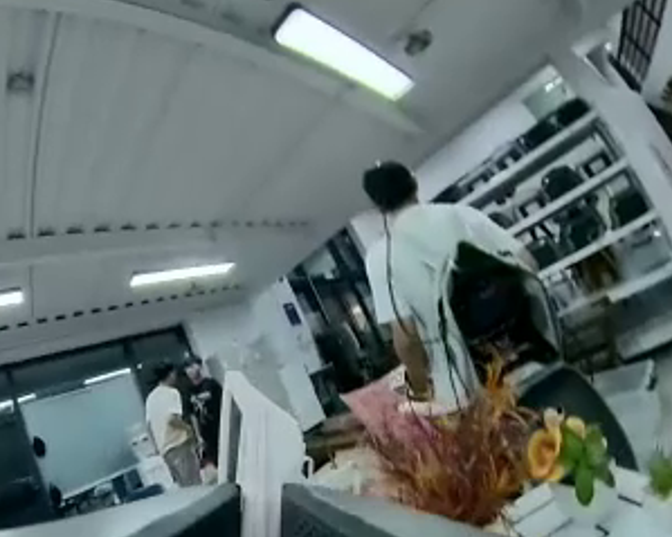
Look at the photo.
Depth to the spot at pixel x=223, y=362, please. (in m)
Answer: 4.30 m.
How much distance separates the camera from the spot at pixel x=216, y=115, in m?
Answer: 2.17 m.
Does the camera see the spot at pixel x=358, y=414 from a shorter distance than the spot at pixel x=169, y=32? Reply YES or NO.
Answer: NO.
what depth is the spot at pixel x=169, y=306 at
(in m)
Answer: 4.52 m.
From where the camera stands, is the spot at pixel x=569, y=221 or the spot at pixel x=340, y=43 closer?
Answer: The spot at pixel x=340, y=43.
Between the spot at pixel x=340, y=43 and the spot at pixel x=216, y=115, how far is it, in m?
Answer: 0.96 m.
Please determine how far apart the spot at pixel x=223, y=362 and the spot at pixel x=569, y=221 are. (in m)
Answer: 4.18 m.
